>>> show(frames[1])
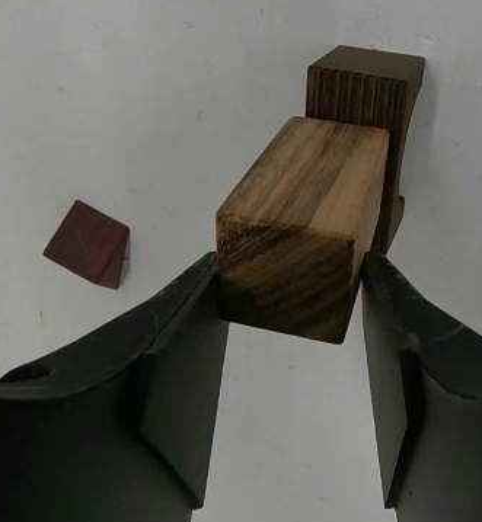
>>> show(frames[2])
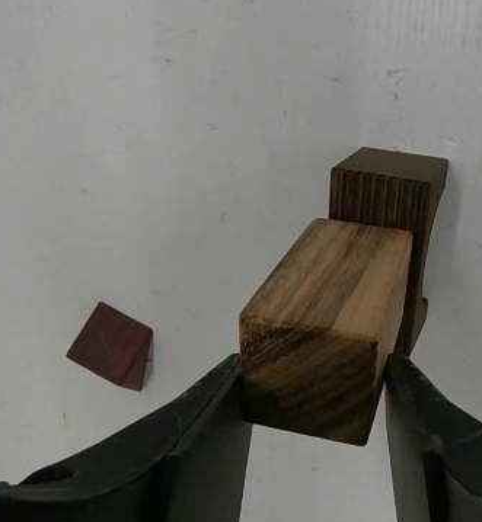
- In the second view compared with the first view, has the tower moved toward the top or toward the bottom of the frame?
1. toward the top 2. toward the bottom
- 2.
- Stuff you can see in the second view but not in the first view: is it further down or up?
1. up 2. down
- 1.
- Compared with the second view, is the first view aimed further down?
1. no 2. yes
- 2.
